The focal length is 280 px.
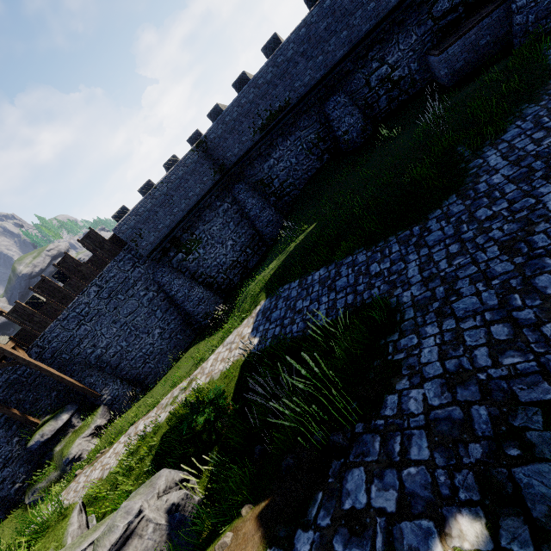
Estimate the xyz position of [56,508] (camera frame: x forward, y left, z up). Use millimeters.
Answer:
(6137, 4881, -5187)

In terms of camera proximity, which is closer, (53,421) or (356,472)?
(356,472)

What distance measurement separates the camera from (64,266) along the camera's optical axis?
17.2 m

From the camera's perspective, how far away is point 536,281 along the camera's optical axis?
4.30 m

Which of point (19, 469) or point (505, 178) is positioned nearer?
point (505, 178)

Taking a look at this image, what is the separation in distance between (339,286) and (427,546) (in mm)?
6434

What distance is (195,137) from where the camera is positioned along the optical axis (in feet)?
73.9

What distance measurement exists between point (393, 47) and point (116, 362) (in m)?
25.5

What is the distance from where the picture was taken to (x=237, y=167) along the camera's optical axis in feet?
63.9

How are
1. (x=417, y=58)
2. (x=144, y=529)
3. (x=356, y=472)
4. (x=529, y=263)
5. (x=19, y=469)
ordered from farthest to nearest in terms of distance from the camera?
(x=19, y=469) > (x=417, y=58) > (x=529, y=263) > (x=144, y=529) > (x=356, y=472)

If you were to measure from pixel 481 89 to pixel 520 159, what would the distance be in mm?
5829

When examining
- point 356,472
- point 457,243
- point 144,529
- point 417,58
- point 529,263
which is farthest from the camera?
point 417,58

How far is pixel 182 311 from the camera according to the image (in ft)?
66.6

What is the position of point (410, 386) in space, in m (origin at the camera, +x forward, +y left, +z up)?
(4.01, -1.96, -1.61)

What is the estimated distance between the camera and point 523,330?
12.4 feet

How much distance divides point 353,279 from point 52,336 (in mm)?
19328

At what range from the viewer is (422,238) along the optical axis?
289 inches

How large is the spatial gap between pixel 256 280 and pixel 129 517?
1181cm

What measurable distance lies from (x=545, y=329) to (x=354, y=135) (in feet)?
50.4

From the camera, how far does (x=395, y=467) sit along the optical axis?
3.07 metres

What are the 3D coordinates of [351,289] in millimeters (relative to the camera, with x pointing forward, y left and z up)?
(7980, -2207, -411)

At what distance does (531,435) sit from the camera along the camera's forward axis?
2.78 meters
